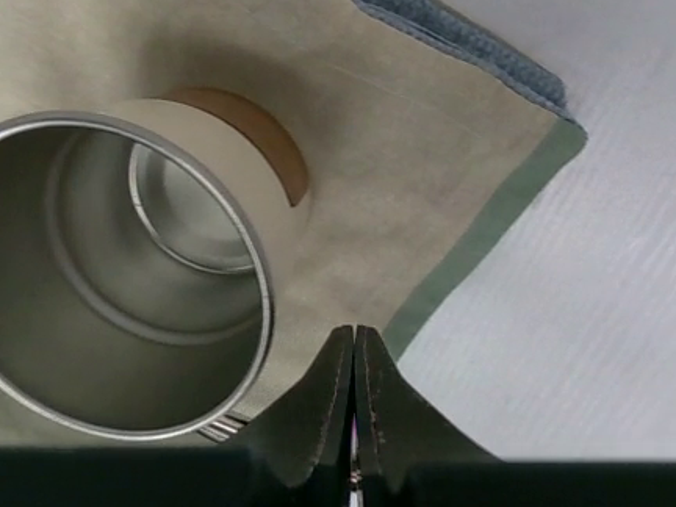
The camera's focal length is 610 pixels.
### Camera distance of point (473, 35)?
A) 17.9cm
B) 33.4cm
A

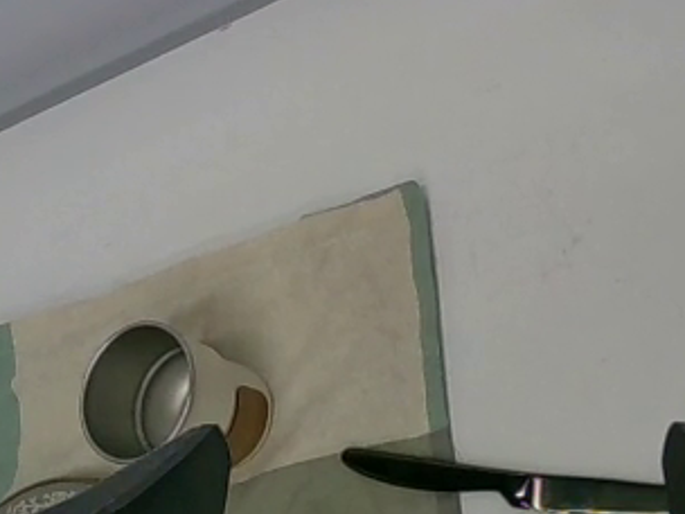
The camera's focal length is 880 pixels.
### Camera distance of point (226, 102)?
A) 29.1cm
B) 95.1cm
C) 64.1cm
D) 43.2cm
C

